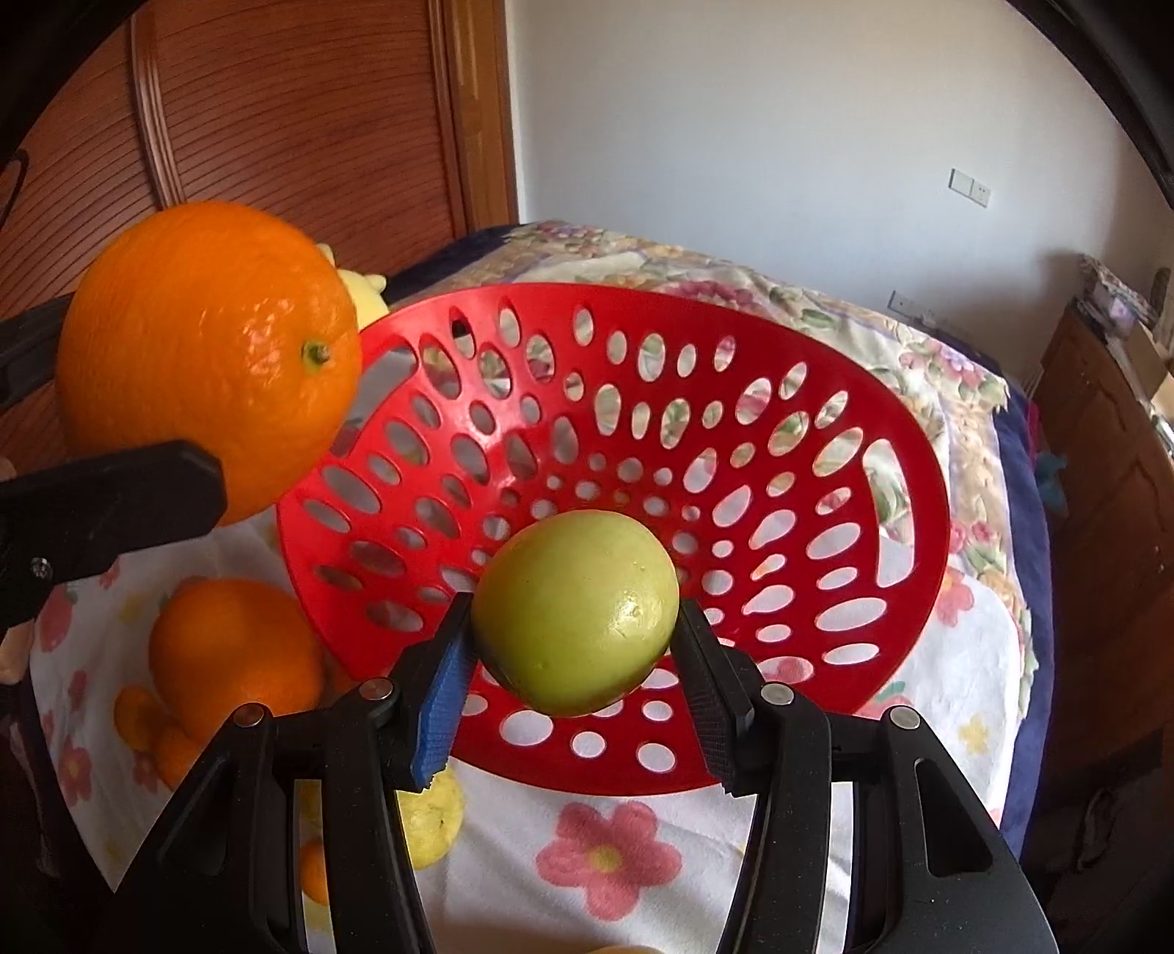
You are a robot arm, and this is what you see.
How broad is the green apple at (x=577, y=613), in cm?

About 4.7cm

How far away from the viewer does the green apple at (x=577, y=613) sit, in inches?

About 3.3in

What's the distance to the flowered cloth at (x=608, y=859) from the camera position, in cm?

About 13.4cm

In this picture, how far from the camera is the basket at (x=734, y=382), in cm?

About 21.8cm

